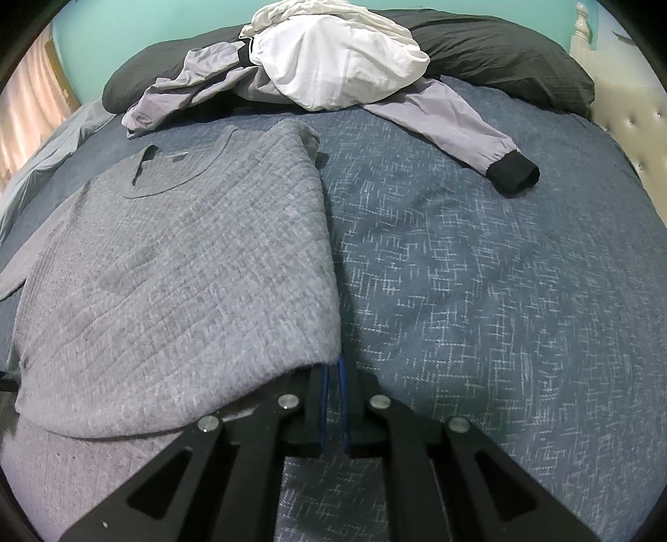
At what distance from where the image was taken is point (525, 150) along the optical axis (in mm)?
251

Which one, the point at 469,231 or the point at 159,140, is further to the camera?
the point at 159,140

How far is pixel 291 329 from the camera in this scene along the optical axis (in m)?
0.122

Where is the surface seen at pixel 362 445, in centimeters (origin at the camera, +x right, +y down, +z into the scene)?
(0.9, 4.7, 6.5)

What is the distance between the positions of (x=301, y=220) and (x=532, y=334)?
0.174m

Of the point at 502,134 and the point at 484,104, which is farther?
the point at 484,104

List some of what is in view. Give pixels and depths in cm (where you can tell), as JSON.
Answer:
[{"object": "pillows", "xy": [500, 54]}, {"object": "sweater", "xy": [175, 267], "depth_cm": 15.8}, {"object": "blue bedspread", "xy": [480, 292], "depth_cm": 15.0}]

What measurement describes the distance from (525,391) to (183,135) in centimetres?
50.6

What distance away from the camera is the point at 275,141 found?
19.0 cm

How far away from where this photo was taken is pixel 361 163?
0.226 m

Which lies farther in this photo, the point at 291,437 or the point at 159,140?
the point at 159,140

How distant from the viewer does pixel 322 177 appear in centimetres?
21.6

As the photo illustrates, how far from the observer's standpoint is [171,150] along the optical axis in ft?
0.938

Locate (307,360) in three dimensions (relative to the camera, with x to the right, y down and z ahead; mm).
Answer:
(-11, 33, 111)

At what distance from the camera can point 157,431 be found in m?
0.103

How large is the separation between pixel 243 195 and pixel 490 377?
21.2 cm

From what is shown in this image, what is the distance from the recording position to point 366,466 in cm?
10.5

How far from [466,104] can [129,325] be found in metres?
0.441
